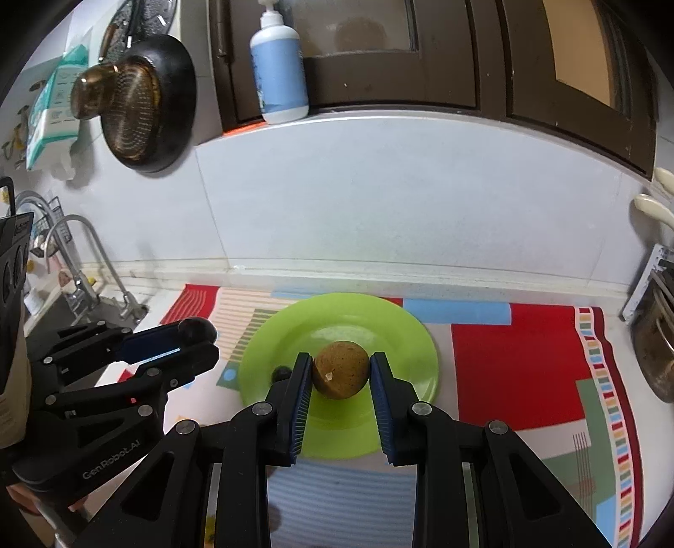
the patterned mat at (x=518, y=358) distance from lens:
0.254 m
depth at the brown round fruit at (x=341, y=368):
0.108 m
est. distance the patterned mat at (x=518, y=358) to the white-blue bottle at (x=280, y=72):
0.433 m
